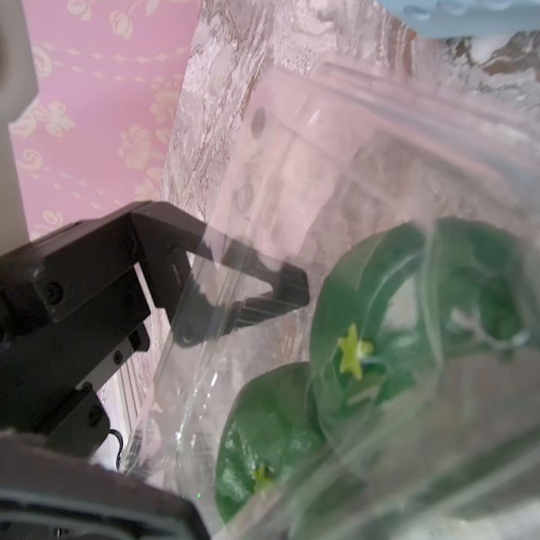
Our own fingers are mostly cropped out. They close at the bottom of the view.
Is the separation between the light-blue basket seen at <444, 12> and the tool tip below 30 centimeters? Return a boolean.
true
